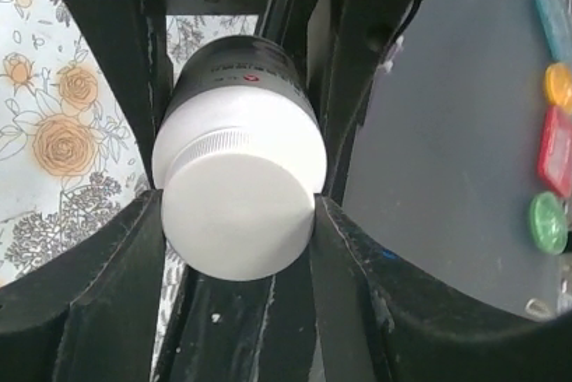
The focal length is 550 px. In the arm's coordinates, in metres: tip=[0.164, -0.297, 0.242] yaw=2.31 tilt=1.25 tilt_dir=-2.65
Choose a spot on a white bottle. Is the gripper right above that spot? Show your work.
White bottle: pixel (241, 150)
Going straight down, the gripper lands at: (238, 207)
Gap right in the picture ≈ -0.014 m
Gap up in the picture ≈ 0.009 m
Picture right, in the arm's axes = (cos(yaw), sin(yaw)) = (cos(2.31), sin(2.31)) = (-0.674, 0.739)
Picture up, in the arm's axes = (-sin(yaw), cos(yaw)) = (-0.739, -0.674)
Move = gap right * picture right + gap up * picture up = -0.014 * (-0.674, 0.739) + 0.009 * (-0.739, -0.674) = (0.003, -0.016) m
Target = tip + move = (0.164, -0.297) + (0.003, -0.016) = (0.167, -0.313) m
Distance to move = sqrt(0.003^2 + (-0.016)^2) = 0.016 m
Lined up (within 0.02 m)? 0.016 < 0.02, so yes
